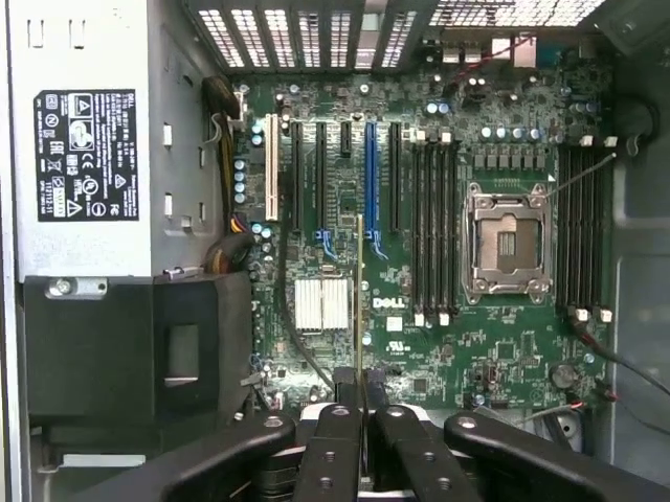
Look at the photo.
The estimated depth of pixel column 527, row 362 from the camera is 14 in.
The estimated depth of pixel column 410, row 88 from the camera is 14 in.
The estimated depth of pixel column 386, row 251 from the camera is 14 in.
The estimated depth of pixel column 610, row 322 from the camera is 14 in.
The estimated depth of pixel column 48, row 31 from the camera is 8 in.
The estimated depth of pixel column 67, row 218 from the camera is 8 in.
